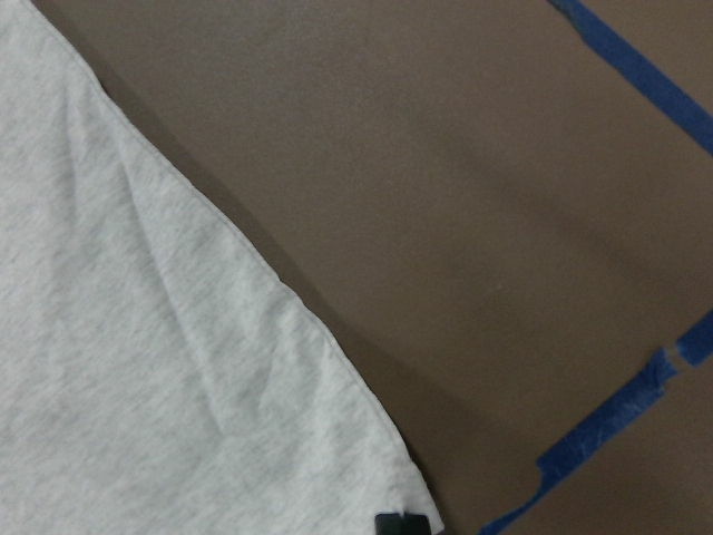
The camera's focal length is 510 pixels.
The depth of the point at (x=308, y=187) is 8.0 inches.
Between the point at (x=9, y=206) and the point at (x=378, y=468), the object deeper in the scene is the point at (x=9, y=206).
The point at (x=116, y=437) appears at a camera distance of 8.0 inches.
The depth of the point at (x=276, y=254) is 8.0 inches.
In the real scene, the point at (x=9, y=206) and the point at (x=378, y=468) are separated by 7.6 inches, point to point.
By my estimate, the point at (x=452, y=239) is 7.5 inches from the camera.
